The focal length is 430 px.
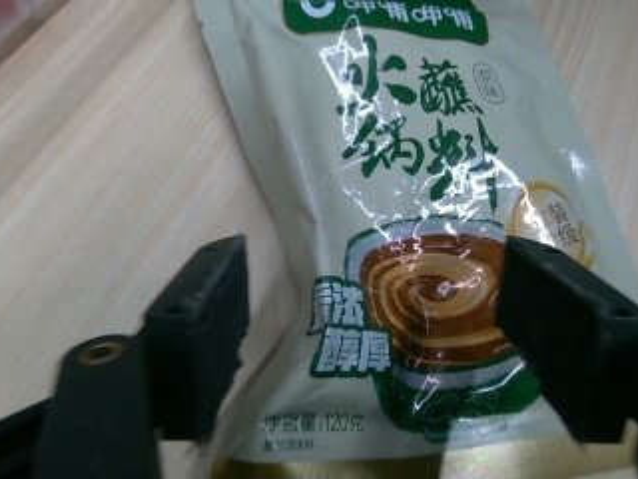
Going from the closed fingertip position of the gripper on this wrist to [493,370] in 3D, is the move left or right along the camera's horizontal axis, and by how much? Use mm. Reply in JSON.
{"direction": "right", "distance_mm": 30}

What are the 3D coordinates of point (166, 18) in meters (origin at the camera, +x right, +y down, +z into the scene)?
(-0.053, -0.076, 0.152)

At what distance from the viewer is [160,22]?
0.151 meters

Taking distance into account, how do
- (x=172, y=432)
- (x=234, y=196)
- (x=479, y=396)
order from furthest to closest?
(x=234, y=196) > (x=479, y=396) > (x=172, y=432)

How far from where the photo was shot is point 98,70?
0.464 feet

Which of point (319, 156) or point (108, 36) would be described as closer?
point (319, 156)

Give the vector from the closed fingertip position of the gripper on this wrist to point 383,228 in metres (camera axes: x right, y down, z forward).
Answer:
(0.003, -0.010, 0.002)

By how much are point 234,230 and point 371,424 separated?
6.4 centimetres

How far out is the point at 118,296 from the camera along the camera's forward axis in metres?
0.116

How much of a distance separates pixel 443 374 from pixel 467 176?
0.181 ft

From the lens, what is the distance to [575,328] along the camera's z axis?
0.233 feet

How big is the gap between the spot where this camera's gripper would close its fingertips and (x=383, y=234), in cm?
0.9

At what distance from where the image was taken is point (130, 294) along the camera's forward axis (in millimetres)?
116

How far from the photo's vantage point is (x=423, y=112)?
12.6 cm

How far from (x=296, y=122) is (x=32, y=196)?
0.077 meters

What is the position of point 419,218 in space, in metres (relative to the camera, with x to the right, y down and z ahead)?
(0.028, -0.006, 0.117)

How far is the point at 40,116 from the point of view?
0.438 ft

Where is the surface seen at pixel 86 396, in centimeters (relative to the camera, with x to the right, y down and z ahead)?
(-2.9, 1.9, 5.5)

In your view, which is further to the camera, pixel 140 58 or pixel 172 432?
pixel 140 58

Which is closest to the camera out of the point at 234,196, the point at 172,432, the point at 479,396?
the point at 172,432

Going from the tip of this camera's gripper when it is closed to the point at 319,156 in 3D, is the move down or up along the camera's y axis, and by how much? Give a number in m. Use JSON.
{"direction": "up", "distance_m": 0.030}

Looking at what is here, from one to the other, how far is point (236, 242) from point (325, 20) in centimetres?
8.4

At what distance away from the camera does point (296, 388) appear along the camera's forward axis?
91 mm

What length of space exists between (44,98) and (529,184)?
15.0 centimetres

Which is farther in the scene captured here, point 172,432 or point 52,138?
point 52,138

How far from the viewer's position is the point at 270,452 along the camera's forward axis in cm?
9.0

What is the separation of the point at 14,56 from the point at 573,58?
196 millimetres
